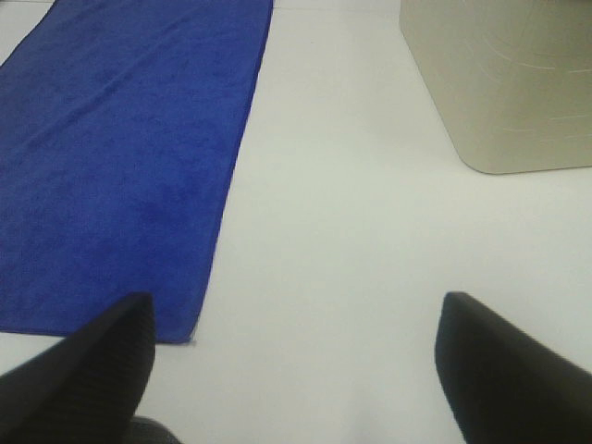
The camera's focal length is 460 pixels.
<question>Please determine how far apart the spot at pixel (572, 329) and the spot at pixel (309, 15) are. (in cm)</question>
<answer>54 centimeters</answer>
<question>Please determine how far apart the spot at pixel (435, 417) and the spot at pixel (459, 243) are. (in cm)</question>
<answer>16 centimeters</answer>
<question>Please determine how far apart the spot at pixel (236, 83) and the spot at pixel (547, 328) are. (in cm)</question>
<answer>43 centimeters</answer>
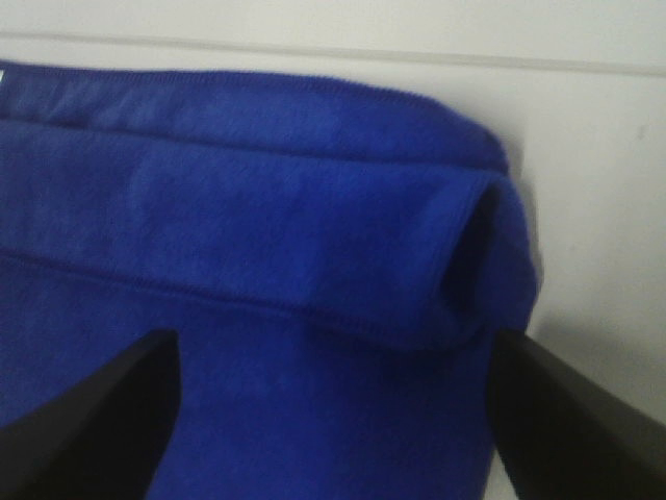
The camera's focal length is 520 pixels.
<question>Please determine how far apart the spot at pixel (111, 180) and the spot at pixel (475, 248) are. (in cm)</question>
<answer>14 centimeters</answer>
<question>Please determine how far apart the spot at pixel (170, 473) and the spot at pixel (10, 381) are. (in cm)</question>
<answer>9 centimeters</answer>
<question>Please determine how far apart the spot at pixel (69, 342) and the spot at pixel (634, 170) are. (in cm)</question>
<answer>21 centimeters</answer>
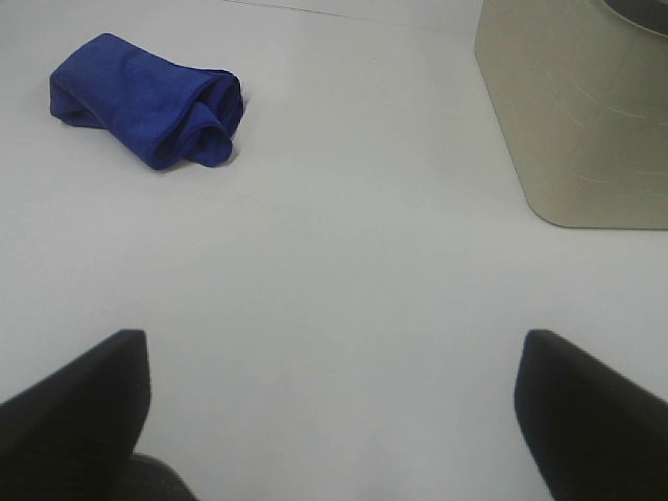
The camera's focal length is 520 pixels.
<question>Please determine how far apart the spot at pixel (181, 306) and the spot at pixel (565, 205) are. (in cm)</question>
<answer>33 centimeters</answer>
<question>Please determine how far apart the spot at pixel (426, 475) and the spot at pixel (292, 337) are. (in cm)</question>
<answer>14 centimeters</answer>
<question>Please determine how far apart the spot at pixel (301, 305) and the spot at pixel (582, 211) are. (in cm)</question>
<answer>25 centimeters</answer>
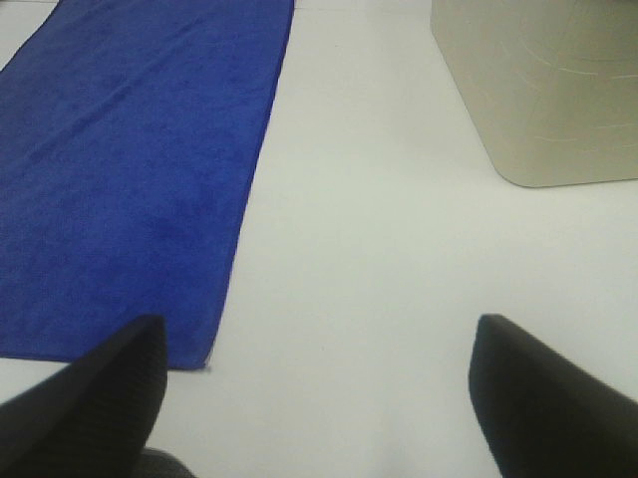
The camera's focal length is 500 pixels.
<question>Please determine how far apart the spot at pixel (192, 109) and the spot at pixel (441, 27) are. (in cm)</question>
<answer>31 centimeters</answer>
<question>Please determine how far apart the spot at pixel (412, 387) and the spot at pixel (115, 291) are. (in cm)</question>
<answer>25 centimeters</answer>
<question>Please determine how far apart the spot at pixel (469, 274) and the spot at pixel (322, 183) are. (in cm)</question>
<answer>17 centimeters</answer>
